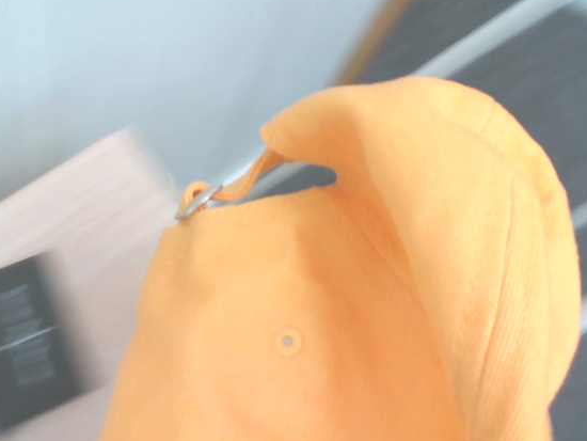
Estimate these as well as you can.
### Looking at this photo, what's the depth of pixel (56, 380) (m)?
It's about 0.42 m away.

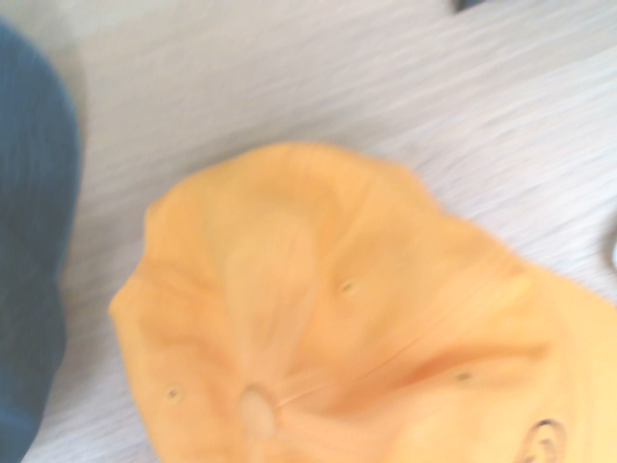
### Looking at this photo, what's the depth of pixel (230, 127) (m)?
It's about 0.28 m away.

